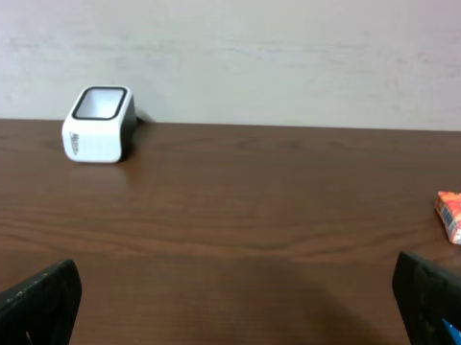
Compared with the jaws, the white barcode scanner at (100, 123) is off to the left.
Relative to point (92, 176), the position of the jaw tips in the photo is lower.
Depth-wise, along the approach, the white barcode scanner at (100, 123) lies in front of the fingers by 37.0 centimeters.
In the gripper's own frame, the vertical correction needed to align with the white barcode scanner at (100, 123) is 5.4 centimeters down.
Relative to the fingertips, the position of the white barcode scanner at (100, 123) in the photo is higher.
